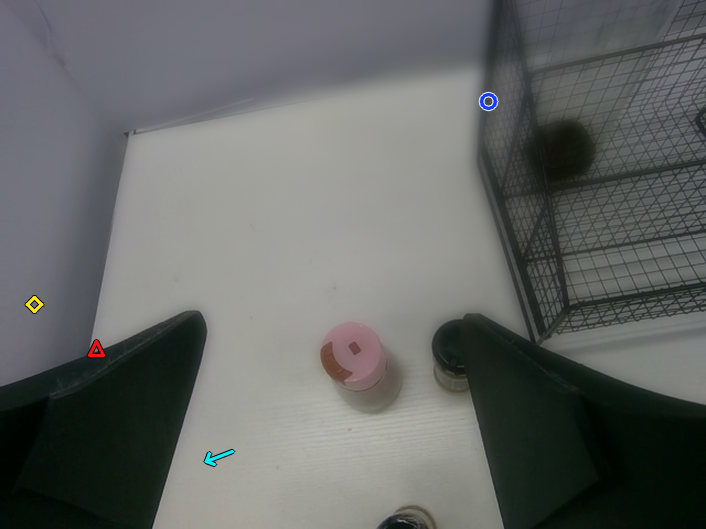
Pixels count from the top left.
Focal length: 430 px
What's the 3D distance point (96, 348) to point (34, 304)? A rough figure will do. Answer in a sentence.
It comes to 8 cm.
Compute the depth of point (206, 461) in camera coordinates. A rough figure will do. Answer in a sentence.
Its depth is about 41 cm.
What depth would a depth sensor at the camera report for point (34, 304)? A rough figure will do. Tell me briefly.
46 cm from the camera.
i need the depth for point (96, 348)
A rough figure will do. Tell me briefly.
48 cm or so.
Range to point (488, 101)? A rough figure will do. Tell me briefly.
Estimated at 42 cm.
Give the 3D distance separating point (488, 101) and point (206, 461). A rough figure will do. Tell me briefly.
44 cm or so.
